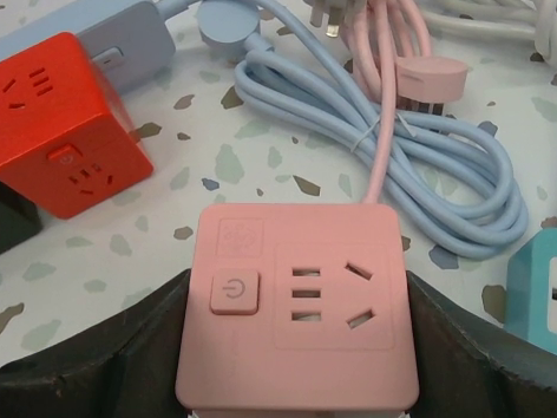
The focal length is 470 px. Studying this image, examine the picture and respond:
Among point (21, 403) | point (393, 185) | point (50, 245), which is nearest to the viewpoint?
point (21, 403)

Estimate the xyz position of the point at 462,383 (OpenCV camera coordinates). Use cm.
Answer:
(3.4, 3.2, 8.2)

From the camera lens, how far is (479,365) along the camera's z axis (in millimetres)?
75

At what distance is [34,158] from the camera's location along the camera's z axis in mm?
214

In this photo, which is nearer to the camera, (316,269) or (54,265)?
(316,269)

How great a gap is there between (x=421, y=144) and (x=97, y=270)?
7.22 inches

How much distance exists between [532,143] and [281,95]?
0.466 ft

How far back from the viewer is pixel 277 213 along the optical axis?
13.6 cm

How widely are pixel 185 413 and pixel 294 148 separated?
17.2 centimetres

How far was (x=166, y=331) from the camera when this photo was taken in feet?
0.358

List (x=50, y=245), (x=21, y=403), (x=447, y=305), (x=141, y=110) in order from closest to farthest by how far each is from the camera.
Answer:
1. (x=21, y=403)
2. (x=447, y=305)
3. (x=50, y=245)
4. (x=141, y=110)

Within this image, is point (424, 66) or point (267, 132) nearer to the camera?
point (424, 66)

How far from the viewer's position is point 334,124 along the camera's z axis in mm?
245

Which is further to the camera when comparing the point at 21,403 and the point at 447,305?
the point at 447,305

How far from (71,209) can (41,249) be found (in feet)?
0.090

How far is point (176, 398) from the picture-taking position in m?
0.115

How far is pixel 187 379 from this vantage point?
112 millimetres

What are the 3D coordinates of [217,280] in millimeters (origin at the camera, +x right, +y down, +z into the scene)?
(-16, 19, 123)

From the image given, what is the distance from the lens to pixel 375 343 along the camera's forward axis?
114 millimetres

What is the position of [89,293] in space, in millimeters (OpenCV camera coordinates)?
(-97, 43, 242)

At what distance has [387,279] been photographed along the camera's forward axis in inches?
4.84

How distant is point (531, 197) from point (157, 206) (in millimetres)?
201

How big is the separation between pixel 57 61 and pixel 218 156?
9.2 centimetres
